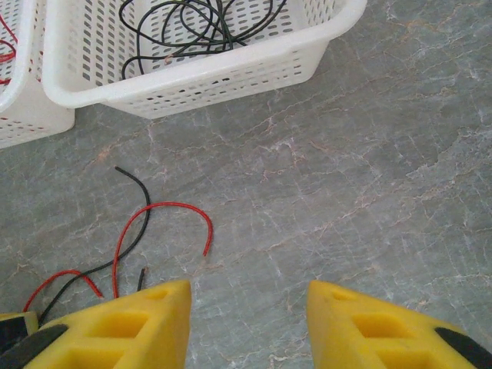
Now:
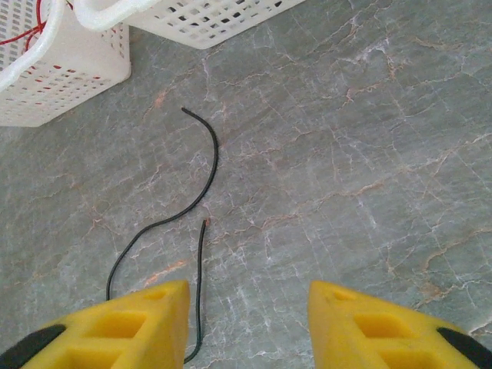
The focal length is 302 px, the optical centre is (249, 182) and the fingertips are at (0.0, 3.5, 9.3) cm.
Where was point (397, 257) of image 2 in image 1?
[293, 298]
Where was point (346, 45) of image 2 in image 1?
[264, 137]
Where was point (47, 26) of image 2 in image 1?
[8, 89]
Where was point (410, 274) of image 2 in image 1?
[302, 310]
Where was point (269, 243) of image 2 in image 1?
[199, 288]
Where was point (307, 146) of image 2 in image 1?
[232, 210]
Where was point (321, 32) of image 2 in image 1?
[247, 123]
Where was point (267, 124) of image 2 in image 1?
[202, 189]
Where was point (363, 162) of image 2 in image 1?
[273, 226]
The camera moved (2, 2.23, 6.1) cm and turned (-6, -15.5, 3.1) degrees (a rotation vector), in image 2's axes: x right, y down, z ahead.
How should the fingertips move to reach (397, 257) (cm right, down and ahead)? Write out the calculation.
In image 1: (293, 298)
Lens distortion: small
With the camera's turn undone = (293, 298) rotated by (6, 15.5, -3.1) degrees = (385, 266)
Shift in x = 385 - 397 = -12 px
Pixels from centre = 385 - 249 = 136 px
Depth = (focal length · move right - pixels from centre · move ahead) / shift = (302 · 2 - 136 · 6.1) / (-12) = (604 - 829.6) / (-12) = -225.6 / (-12) = 18.8 cm
Right of the camera ≈ 9.3 cm
Down from the camera ≈ 4.8 cm
Offset = (right, down, depth) - fingertips = (9.3, 4.8, 18.8) - (0.0, 3.5, 9.3) = (9.3, 1.3, 9.5) cm
Would the fingertips close on that exact spot? no
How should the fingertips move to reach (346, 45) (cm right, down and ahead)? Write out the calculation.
In image 1: (264, 137)
Lens distortion: small
With the camera's turn undone = (264, 137) rotated by (6, 15.5, -3.1) degrees = (347, 97)
Shift in y = 97 - 45 = 52 px
Pixels from centre = 97 - 182 = -85 px
Depth = (focal length · move down - pixels from centre · move ahead) / shift = (302 · 2.23 - (-85) · 6.1) / 52 = (673.46 - (-518.5)) / 52 = 1191.96 / 52 = 22.9 cm
Right of the camera ≈ 7.5 cm
Down from the camera ≈ -10.5 cm
Offset = (right, down, depth) - fingertips = (7.5, -10.5, 22.9) - (0.0, 3.5, 9.3) = (7.5, -14.0, 13.6) cm
Would the fingertips close on that exact spot? no
